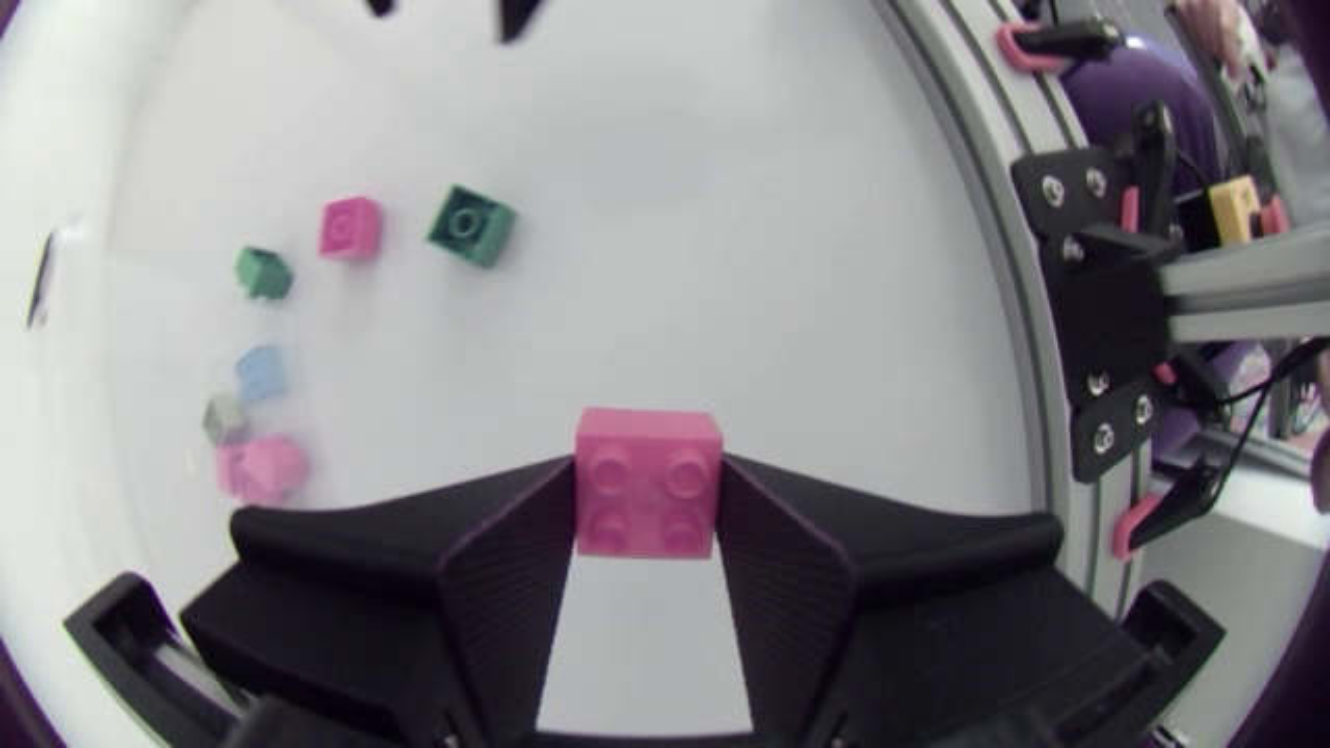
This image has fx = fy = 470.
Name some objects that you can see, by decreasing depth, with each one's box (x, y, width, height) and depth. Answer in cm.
- light blue toy brick: [235, 345, 52, 60]; 24.4 cm
- green toy brick: [235, 247, 58, 52]; 21.4 cm
- green toy brick: [428, 185, 87, 83]; 20.4 cm

